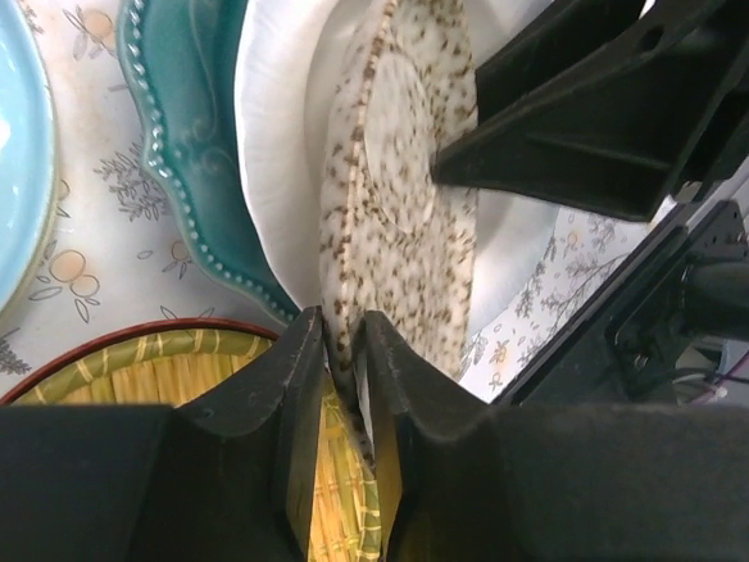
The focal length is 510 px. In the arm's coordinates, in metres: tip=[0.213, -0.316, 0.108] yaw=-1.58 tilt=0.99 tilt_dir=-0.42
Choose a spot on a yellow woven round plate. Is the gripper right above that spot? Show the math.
Yellow woven round plate: pixel (172, 363)
Where the gripper would land: (242, 297)
Offset right in the picture ≈ -0.034 m
Offset up in the picture ≈ -0.023 m
Picture right, in the arm's axes = (cos(yaw), sin(yaw)) = (cos(-1.58), sin(-1.58)) = (-0.009, -1.000)
Picture up, in the arm's axes = (-sin(yaw), cos(yaw)) = (1.000, -0.009)
Move = offset right × picture right + offset up × picture up = -0.034 × (-0.009, -1.000) + (-0.023) × (1.000, -0.009) = (-0.023, 0.034) m
Target = tip + move = (0.213, -0.316) + (-0.023, 0.034) = (0.190, -0.282) m
Distance to move = √((-0.023)² + 0.034²) = 0.041 m
Lined up (within 0.02 m)? 0.041 ≥ 0.02, so no
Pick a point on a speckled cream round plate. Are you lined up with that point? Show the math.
Speckled cream round plate: pixel (398, 234)
Where the gripper would land: (242, 297)
Offset right in the picture ≈ 0.026 m
Offset up in the picture ≈ 0.026 m
Picture right, in the arm's axes = (cos(yaw), sin(yaw)) = (cos(-1.58), sin(-1.58)) = (-0.009, -1.000)
Picture up, in the arm's axes = (-sin(yaw), cos(yaw)) = (1.000, -0.009)
Move = offset right × picture right + offset up × picture up = 0.026 × (-0.009, -1.000) + 0.026 × (1.000, -0.009) = (0.026, -0.026) m
Target = tip + move = (0.213, -0.316) + (0.026, -0.026) = (0.239, -0.342) m
Distance to move = √(0.026² + (-0.026)²) = 0.037 m
Lined up (within 0.02 m)? 0.037 ≥ 0.02, so no
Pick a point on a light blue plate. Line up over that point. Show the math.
Light blue plate: pixel (1, 125)
Where the gripper would land: (242, 297)
Offset right in the picture ≈ -0.090 m
Offset up in the picture ≈ 0.061 m
Picture right, in the arm's axes = (cos(yaw), sin(yaw)) = (cos(-1.58), sin(-1.58)) = (-0.009, -1.000)
Picture up, in the arm's axes = (-sin(yaw), cos(yaw)) = (1.000, -0.009)
Move = offset right × picture right + offset up × picture up = -0.090 × (-0.009, -1.000) + 0.061 × (1.000, -0.009) = (0.062, 0.089) m
Target = tip + move = (0.213, -0.316) + (0.062, 0.089) = (0.275, -0.227) m
Distance to move = √(0.062² + 0.089²) = 0.108 m
Lined up already (within 0.02 m)? 0.108 ≥ 0.02, so no
